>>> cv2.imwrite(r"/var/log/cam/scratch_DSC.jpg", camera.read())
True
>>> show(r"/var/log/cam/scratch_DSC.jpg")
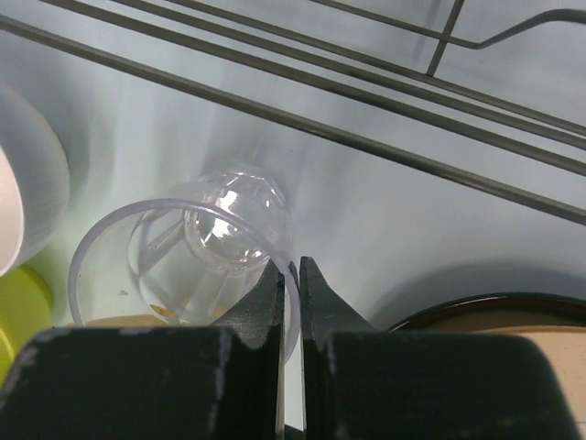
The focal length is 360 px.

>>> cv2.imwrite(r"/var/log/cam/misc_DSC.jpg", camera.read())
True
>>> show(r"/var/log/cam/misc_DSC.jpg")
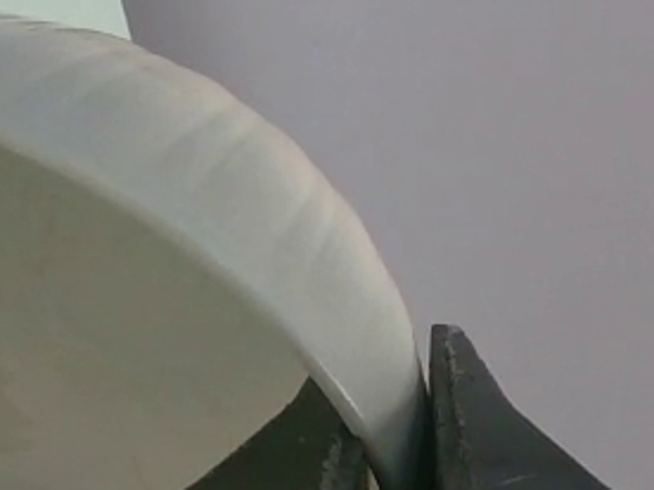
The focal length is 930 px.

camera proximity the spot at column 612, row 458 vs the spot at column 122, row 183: the spot at column 122, row 183
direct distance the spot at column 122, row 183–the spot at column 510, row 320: 49.6 centimeters
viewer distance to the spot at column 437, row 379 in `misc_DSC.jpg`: 11.6 centimeters
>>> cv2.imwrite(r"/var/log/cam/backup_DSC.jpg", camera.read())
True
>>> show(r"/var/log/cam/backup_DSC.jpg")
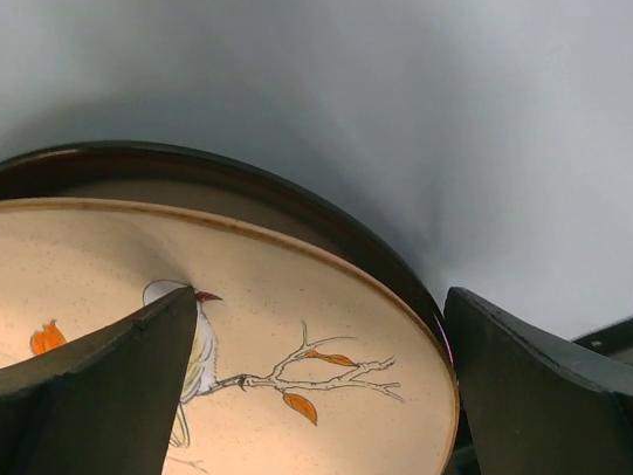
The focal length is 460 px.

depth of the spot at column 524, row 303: 17.0 centimeters
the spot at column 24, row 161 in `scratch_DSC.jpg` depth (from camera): 16.8 centimeters
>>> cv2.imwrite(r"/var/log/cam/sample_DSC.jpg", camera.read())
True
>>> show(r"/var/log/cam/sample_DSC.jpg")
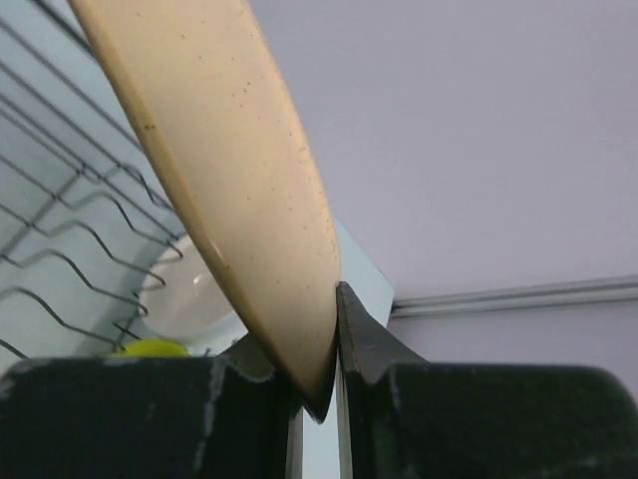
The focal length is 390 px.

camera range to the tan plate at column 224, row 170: 7.5 centimeters
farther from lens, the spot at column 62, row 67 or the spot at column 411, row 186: the spot at column 411, row 186
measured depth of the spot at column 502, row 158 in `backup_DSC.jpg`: 14.0 centimeters
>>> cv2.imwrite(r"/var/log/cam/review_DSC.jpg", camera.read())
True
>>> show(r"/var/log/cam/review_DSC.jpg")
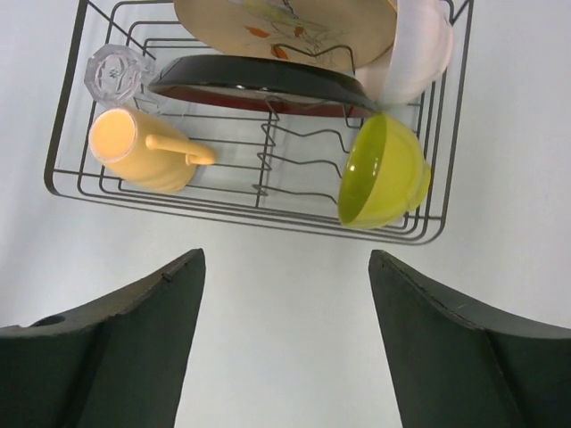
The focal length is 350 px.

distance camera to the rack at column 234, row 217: 43.9 centimeters
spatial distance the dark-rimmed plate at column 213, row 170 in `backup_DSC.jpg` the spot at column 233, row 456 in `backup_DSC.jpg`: 12.0 centimeters
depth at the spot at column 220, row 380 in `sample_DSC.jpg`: 3.9 centimeters
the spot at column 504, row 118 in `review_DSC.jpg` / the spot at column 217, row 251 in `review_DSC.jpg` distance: 36.5 centimeters
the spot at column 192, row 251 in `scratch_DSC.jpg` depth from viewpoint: 18.4 centimeters
